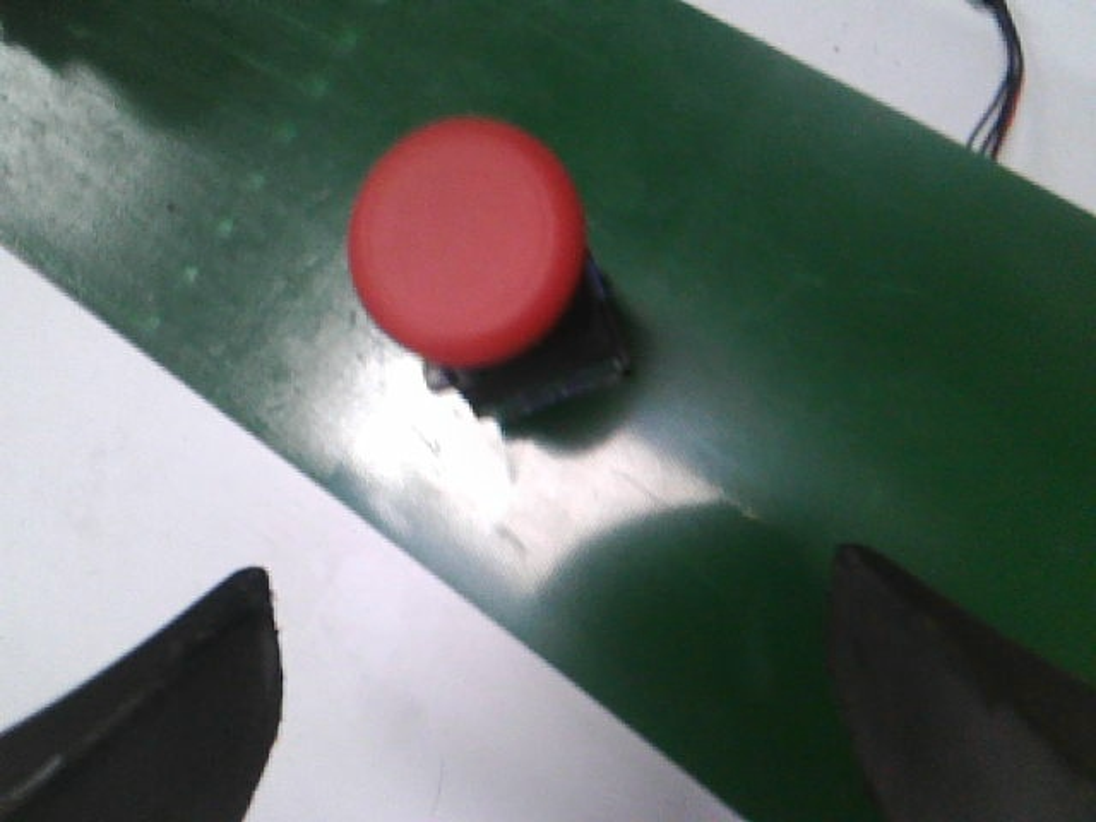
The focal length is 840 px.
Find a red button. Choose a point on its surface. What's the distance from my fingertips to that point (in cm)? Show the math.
Where the fingertips would meet: at (564, 622), depth ≈ 11.7 cm
Red button: at (466, 240), depth ≈ 11.8 cm
Forward = object depth - fingertip depth = 11.8 - 11.7 = 0.1 cm
Right of the fingertips ≈ -1.4 cm
Down from the fingertips ≈ -5.3 cm
Total distance = sqrt(forward^2 + right^2 + down^2) = sqrt(0.1^2 + (-1.4)^2 + (-5.3)^2) = 5.5 cm
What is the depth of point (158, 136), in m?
0.230
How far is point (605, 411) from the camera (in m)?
0.194
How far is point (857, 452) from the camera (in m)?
0.183
